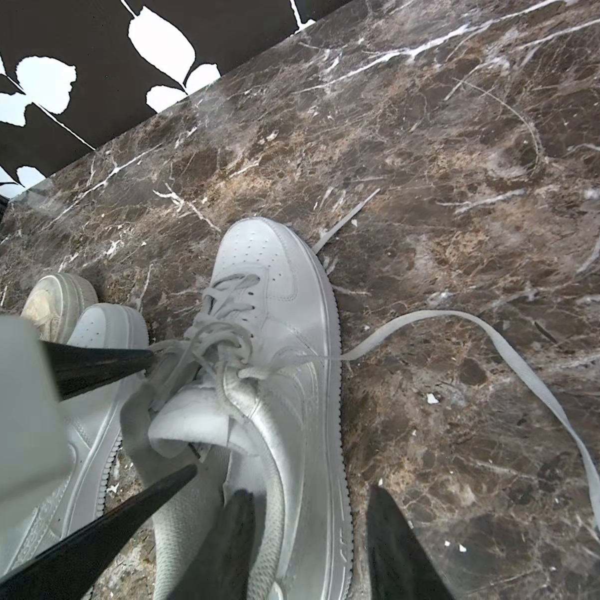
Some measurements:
[request] How far does the TCP still need to travel forward to reach the level of the shoe located at (109, 326)? No need to be exact.
[reply] 23 cm
[request] To get my fingers lined up with the shoe located at (109, 326), which way and how far do I move sideways? No need to be exact.
[reply] Left: 20 cm
